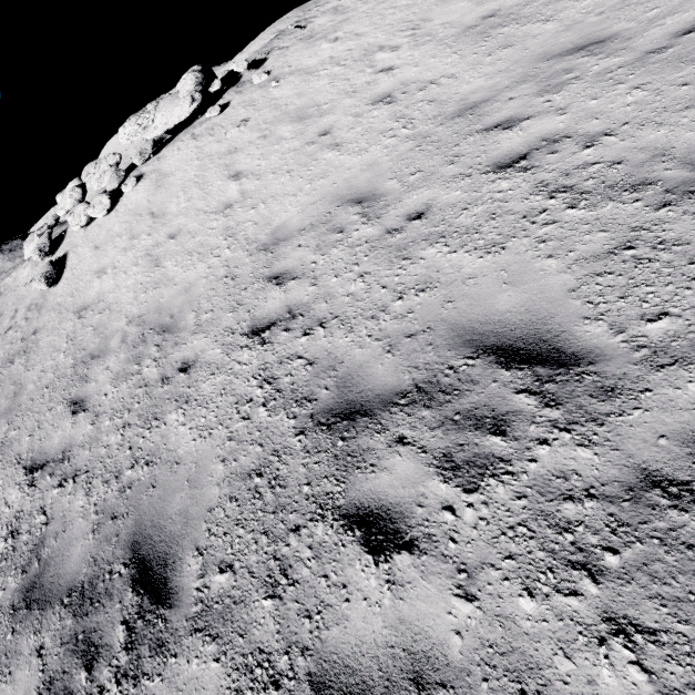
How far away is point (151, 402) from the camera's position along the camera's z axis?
530cm

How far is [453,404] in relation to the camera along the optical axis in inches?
123

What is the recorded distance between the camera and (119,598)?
11.3 ft

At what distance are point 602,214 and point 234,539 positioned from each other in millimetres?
4814

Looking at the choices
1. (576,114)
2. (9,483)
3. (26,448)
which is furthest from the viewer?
(26,448)

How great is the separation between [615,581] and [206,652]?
2.90 metres

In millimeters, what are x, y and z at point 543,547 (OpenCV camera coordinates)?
(1221, 1241, 2204)

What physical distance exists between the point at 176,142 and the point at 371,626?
12.8 metres

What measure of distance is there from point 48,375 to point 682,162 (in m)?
10.3

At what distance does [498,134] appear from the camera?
5.28 m

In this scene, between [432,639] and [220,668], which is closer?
[432,639]

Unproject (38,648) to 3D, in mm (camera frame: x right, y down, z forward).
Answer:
(-3055, 2977, 3467)

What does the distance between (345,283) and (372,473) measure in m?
2.78

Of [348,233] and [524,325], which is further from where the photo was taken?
[348,233]

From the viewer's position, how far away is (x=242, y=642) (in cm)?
266

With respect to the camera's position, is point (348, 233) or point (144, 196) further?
point (144, 196)

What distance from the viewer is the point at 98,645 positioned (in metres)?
3.22

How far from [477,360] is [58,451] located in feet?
20.6

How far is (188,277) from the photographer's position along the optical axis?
7.14 m

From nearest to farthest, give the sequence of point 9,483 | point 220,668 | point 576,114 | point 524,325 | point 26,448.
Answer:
1. point 220,668
2. point 524,325
3. point 576,114
4. point 9,483
5. point 26,448

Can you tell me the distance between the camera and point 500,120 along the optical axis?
18.0 ft

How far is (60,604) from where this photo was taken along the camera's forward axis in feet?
12.2

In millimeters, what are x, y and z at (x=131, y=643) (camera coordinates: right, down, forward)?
(-1895, 2593, 3081)
